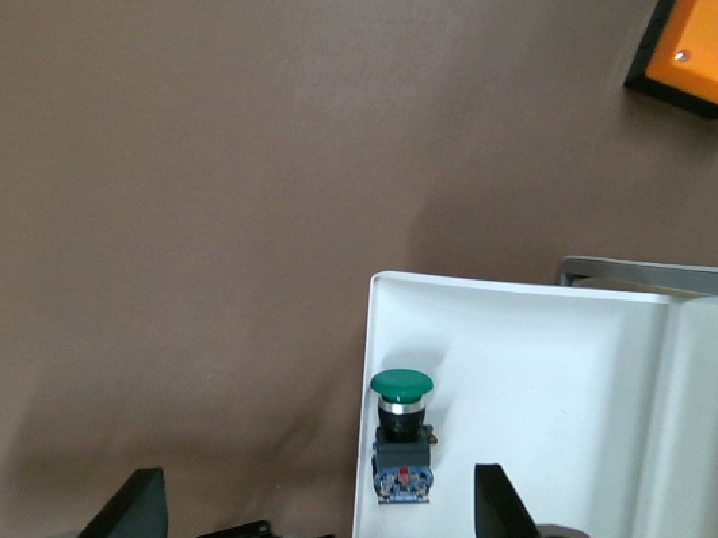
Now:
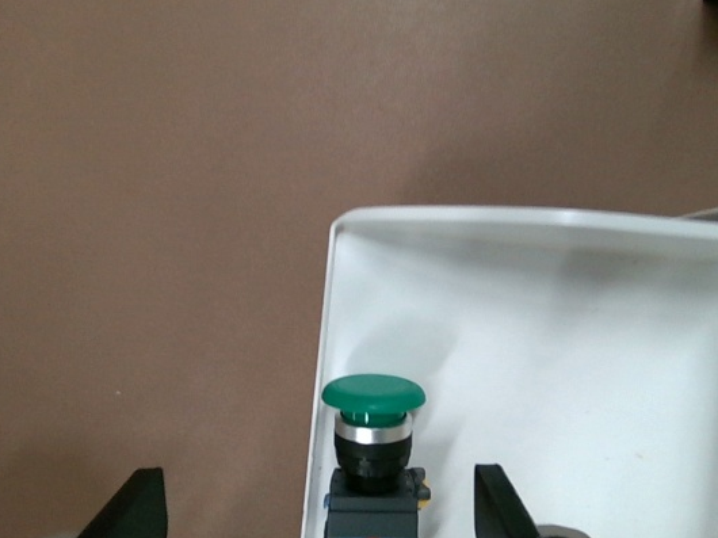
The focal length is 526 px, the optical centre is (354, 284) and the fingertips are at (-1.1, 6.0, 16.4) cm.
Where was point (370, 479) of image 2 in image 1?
[401, 433]
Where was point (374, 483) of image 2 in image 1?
[404, 435]
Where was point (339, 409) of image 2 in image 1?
[381, 394]
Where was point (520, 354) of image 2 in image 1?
[491, 353]
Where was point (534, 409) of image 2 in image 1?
[499, 386]
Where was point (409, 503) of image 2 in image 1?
[425, 446]
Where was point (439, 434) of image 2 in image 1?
[441, 403]
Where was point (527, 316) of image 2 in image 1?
[496, 331]
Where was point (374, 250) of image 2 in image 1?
[399, 290]
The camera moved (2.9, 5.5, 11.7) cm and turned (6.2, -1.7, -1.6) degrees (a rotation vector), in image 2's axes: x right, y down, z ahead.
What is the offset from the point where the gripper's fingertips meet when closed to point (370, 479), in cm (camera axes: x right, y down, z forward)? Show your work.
In image 1: (401, 433)
Lens distortion: small
With the camera's turn undone = (401, 433) rotated by (-6.2, 1.7, 1.6) degrees = (414, 499)
Shift in x = 414 − 370 = 44 px
Pixels from centre = 414 − 354 = 60 px
Depth = (focal length × move right − pixels from centre × move ahead) ÷ shift = (526 × 2.9 − 60 × 11.7) ÷ 44 = (1525.4 − 702) ÷ 44 = 823.4 ÷ 44 = 18.7 cm
Right of the camera = (x − centre x) × depth ÷ focal length = (370 − 354) × 18.7 ÷ 526 = 0.6 cm
Down from the camera = (y − centre y) × depth ÷ focal length = (479 − 284) × 18.7 ÷ 526 = 6.9 cm
Offset = (right, down, depth) − fingertips = (0.6, 6.9, 18.7) − (-1.1, 6.0, 16.4) = (1.7, 0.9, 2.3) cm
Between the fingers? no
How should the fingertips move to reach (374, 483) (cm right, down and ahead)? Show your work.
In image 1: (404, 435)
Lens distortion: small
With the camera's turn undone = (404, 435) rotated by (-6.2, 1.7, 1.6) degrees = (417, 501)
Shift in x = 417 − 374 = 43 px
Pixels from centre = 417 − 354 = 63 px
Depth = (focal length × move right − pixels from centre × move ahead) ÷ shift = (526 × 2.9 − 63 × 11.7) ÷ 43 = (1525.4 − 737.1) ÷ 43 = 788.3 ÷ 43 = 18.3 cm
Right of the camera = (x − centre x) × depth ÷ focal length = (374 − 354) × 18.3 ÷ 526 = 0.7 cm
Down from the camera = (y − centre y) × depth ÷ focal length = (483 − 284) × 18.3 ÷ 526 = 6.9 cm
Offset = (right, down, depth) − fingertips = (0.7, 6.9, 18.3) − (-1.1, 6.0, 16.4) = (1.8, 0.9, 1.9) cm
Between the fingers? no
